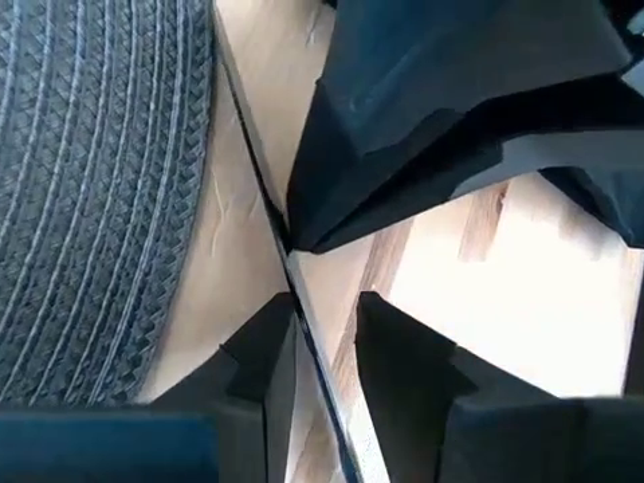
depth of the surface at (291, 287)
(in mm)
111 mm
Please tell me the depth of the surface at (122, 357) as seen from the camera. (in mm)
83 mm
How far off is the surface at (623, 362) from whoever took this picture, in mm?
236 mm
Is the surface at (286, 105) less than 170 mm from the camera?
yes
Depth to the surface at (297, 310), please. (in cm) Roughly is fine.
11 cm
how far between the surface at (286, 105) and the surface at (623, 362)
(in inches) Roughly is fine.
9 in
